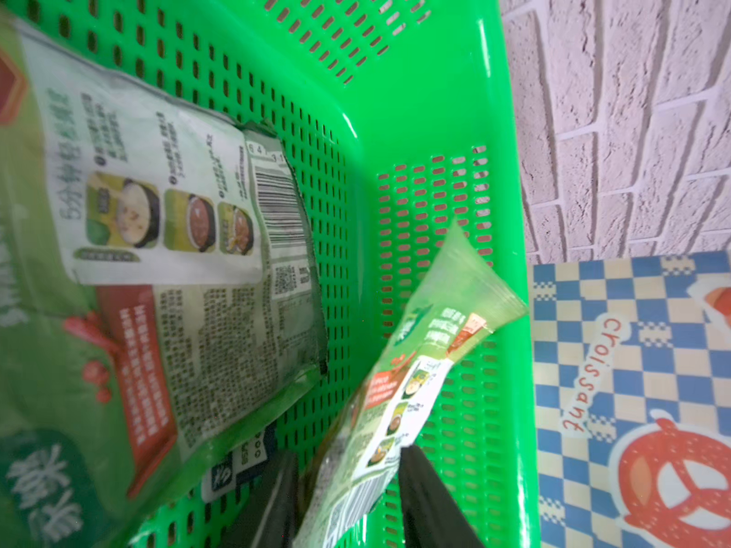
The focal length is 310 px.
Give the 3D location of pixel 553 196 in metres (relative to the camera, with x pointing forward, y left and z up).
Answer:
(0.495, -0.292, 0.113)

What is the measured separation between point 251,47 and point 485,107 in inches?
4.55

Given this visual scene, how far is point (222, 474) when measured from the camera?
112mm

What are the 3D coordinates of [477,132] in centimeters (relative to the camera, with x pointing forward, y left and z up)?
(16.6, -5.8, 7.0)

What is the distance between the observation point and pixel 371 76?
16.7 centimetres

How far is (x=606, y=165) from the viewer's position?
430mm

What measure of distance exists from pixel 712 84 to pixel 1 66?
1.688 ft

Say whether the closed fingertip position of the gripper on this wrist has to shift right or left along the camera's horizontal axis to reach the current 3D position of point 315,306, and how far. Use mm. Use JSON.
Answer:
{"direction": "left", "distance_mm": 21}

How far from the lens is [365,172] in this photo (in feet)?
0.659

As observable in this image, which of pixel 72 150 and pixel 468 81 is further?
pixel 468 81

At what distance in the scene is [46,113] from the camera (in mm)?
68

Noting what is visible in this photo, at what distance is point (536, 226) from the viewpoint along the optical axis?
1.830ft

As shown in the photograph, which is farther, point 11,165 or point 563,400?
point 563,400

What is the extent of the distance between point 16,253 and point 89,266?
1.2cm

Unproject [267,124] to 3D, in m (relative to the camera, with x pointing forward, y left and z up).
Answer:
(0.144, 0.046, 0.066)

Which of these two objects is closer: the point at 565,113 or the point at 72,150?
the point at 72,150

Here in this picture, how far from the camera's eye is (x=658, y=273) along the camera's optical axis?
623 mm

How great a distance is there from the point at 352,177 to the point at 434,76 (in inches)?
2.67

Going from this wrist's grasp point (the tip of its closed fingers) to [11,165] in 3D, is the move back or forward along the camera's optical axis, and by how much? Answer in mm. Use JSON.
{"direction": "back", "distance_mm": 32}

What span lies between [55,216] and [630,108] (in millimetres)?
496

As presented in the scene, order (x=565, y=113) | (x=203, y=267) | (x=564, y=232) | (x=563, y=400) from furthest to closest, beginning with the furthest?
(x=563, y=400)
(x=564, y=232)
(x=565, y=113)
(x=203, y=267)

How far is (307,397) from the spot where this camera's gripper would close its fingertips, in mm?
65

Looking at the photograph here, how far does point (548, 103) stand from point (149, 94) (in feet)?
1.370

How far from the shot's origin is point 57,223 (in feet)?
0.221

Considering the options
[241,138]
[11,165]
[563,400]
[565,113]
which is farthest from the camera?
[563,400]

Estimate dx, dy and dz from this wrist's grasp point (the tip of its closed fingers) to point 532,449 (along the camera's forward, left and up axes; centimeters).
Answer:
(4.9, -8.0, -2.3)

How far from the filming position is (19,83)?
66 mm
